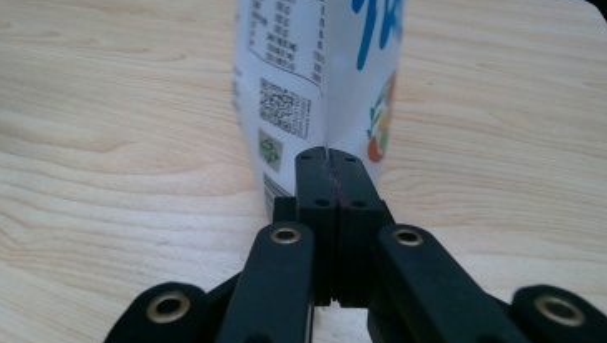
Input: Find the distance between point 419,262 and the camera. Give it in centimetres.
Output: 6.6 cm
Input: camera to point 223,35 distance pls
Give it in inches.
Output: 11.7 in
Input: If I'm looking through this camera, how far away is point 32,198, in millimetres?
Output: 179 mm
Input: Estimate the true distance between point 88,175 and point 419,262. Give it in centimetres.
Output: 18.6 cm
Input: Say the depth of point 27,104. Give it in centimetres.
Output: 23.0 cm
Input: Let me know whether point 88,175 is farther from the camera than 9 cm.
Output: yes
